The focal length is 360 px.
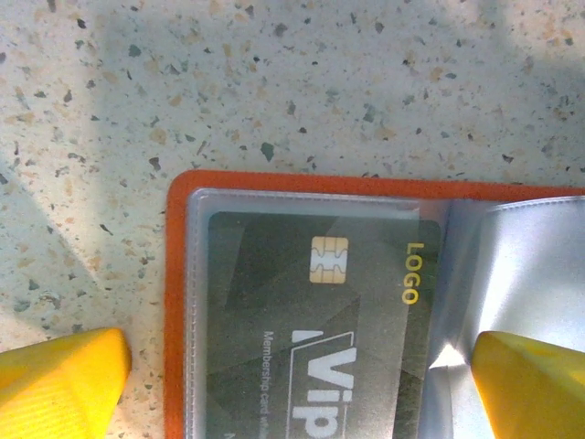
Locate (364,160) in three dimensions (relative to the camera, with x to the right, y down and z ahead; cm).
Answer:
(1.8, -1.5, 9.1)

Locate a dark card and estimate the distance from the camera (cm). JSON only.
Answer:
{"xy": [301, 310], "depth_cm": 8.8}

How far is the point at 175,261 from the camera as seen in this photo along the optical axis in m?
0.091

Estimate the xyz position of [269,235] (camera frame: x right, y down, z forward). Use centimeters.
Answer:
(-0.6, 0.4, 8.9)

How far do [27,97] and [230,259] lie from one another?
0.061 metres

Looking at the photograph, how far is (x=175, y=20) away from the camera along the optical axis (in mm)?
83

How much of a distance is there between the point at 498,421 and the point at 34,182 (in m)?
0.125

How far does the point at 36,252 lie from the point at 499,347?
0.115m

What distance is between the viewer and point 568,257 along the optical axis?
92 millimetres

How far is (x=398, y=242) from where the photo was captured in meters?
0.087

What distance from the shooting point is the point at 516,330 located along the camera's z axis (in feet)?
0.307

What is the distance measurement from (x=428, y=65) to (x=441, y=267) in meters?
0.051

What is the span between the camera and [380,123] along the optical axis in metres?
0.090

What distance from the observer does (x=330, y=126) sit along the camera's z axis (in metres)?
0.089

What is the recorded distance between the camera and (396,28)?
87 mm

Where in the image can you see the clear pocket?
(197,273)
